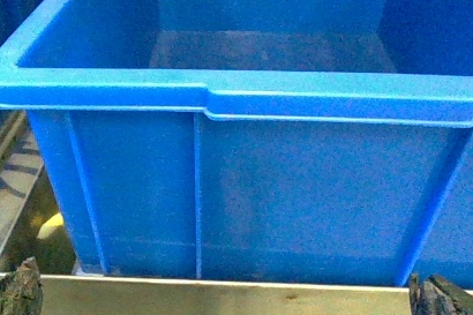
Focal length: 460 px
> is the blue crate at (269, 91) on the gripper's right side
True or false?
true
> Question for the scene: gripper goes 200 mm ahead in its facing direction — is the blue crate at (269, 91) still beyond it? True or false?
false
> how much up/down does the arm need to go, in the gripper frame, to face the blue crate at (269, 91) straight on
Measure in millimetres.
up: 2 mm
